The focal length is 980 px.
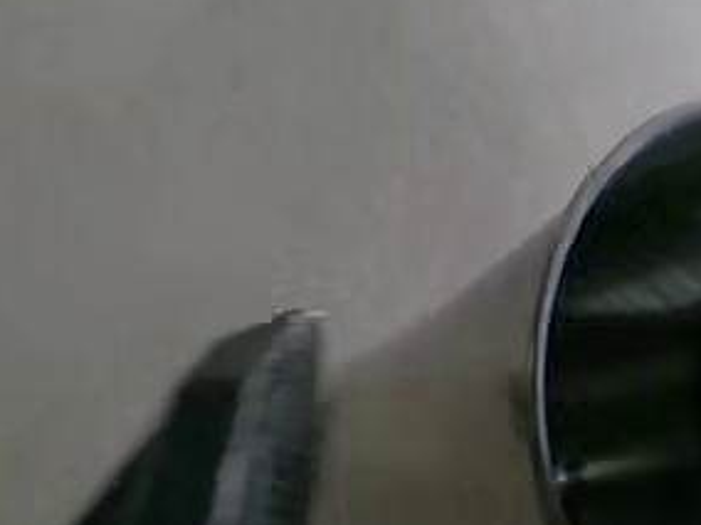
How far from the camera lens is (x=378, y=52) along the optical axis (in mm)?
163

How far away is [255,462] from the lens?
6.9 cm

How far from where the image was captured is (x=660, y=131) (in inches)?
3.98

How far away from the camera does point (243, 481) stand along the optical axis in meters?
0.067

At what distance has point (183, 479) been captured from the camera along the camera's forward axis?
0.221 ft
